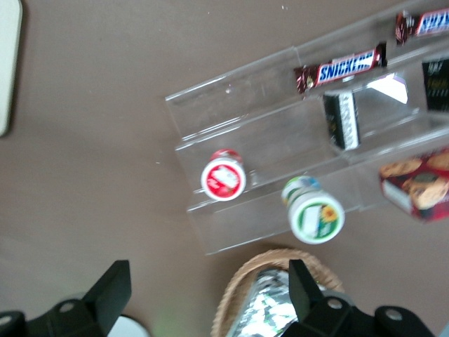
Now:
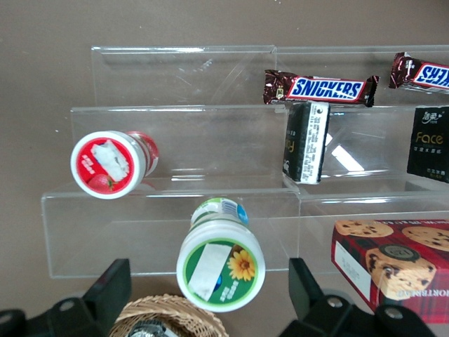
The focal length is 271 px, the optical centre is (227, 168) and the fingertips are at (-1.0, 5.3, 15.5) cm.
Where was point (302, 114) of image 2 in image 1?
[334, 104]
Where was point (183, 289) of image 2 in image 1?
[301, 235]
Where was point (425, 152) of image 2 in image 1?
[437, 95]
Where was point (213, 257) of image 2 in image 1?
[311, 214]
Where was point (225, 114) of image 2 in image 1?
[277, 116]
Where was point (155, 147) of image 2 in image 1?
[238, 155]
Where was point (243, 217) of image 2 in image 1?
[316, 184]
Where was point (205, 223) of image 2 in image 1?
[298, 197]
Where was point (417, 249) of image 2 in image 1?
[437, 172]
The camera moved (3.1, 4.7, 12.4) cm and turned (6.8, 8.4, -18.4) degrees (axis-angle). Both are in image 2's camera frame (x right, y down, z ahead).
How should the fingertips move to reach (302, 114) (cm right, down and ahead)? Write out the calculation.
Same point in image 1: (334, 104)
Lens distortion: small
Corrected for the turn = (334, 104) rotated by (-6.8, -8.4, 18.4) degrees = (298, 167)
Parallax in y = 167 - 114 = 53 px
Pixels from centre = 167 - 168 = -1 px
Depth = (focal length * move down - pixels from centre * move ahead) / parallax = (271 * 4.7 - (-1) * 12.4) / 53 = (1273.7 - (-12.4)) / 53 = 1286.1 / 53 = 24.3 cm
Right of the camera = (x - centre x) * depth / focal length = (302 - 227) * 24.3 / 271 = 6.7 cm
Down from the camera = (y - centre y) * depth / focal length = (114 - 168) * 24.3 / 271 = -4.8 cm
Offset = (right, down, depth) - fingertips = (6.7, -4.8, 24.3) - (-1.0, 5.3, 15.5) = (7.7, -10.1, 8.8) cm
Would closing now pinch that exact spot? no
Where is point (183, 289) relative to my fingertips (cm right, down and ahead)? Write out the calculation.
Same point in image 1: (301, 235)
Lens distortion: small
Corrected for the turn = (301, 235) rotated by (-6.8, -8.4, 18.4) degrees = (232, 282)
Parallax in x = 232 - 183 = 49 px
Pixels from centre = 232 - 227 = 5 px
Depth = (focal length * move right - pixels from centre * move ahead) / parallax = (271 * 3.1 - 5 * 12.4) / 49 = (840.1 - 62) / 49 = 778.1 / 49 = 15.9 cm
Right of the camera = (x - centre x) * depth / focal length = (183 - 227) * 15.9 / 271 = -2.6 cm
Down from the camera = (y - centre y) * depth / focal length = (289 - 168) * 15.9 / 271 = 7.1 cm
Offset = (right, down, depth) - fingertips = (-2.6, 7.1, 15.9) - (-1.0, 5.3, 15.5) = (-1.6, 1.8, 0.4) cm
Would closing now pinch that exact spot? no
